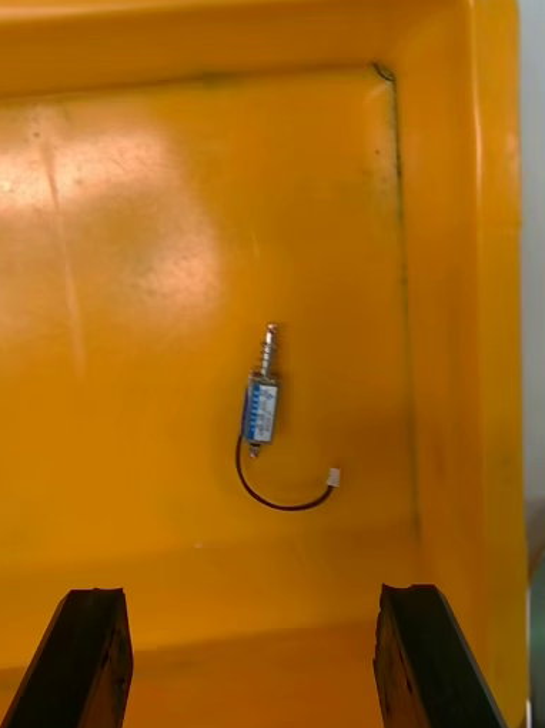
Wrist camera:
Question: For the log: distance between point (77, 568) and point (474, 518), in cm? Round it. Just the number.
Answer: 19

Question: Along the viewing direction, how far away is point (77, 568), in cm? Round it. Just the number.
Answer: 28

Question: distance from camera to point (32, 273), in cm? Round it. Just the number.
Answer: 25

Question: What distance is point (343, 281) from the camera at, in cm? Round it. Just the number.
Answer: 26

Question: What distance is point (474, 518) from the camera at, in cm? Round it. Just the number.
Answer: 22

